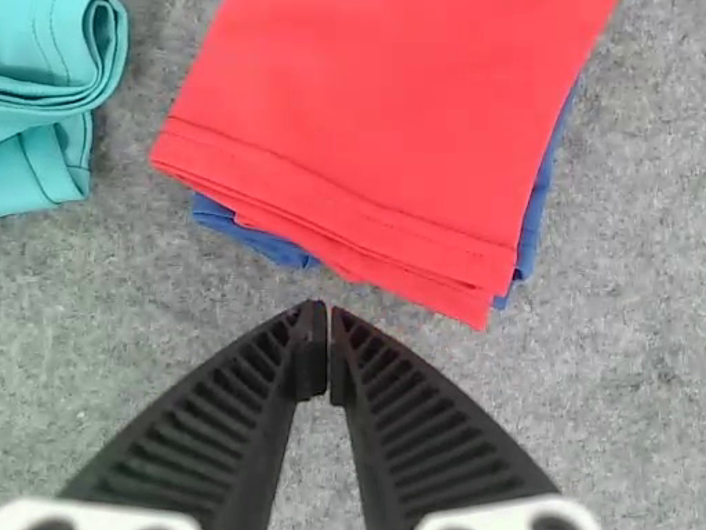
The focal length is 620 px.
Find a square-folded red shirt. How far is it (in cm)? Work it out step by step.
Location: (403, 33)
Endpoints: (223, 0), (551, 131)
Apparent span = √((551 - 223)² + (131 - 0)²) = 353 px
Actual span ≈ 13.0 cm
Depth = focal length · actual span / apparent span = 620 · 13.0 / 353 = 22.8 cm
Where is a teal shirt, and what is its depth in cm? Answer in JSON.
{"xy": [22, 43], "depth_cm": 23.1}
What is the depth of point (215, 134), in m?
0.227
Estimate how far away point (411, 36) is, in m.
0.232
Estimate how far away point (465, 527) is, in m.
0.075
